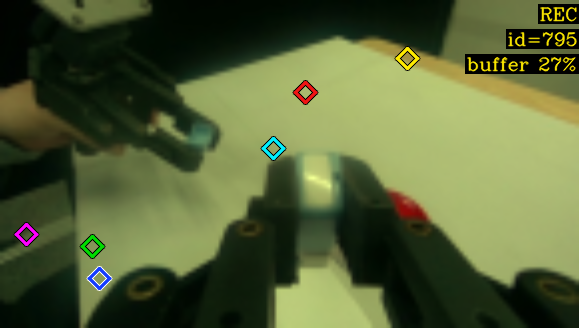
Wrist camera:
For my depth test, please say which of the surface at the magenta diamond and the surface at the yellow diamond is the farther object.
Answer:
The surface at the magenta diamond.
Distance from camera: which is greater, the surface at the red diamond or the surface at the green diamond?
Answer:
The surface at the red diamond.
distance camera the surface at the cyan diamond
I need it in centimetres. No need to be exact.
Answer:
About 34 cm.
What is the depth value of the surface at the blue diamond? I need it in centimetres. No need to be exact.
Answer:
About 23 cm.
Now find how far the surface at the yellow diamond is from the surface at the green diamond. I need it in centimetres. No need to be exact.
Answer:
About 55 cm.
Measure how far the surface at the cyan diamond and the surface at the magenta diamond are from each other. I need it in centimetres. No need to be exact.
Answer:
About 133 cm.
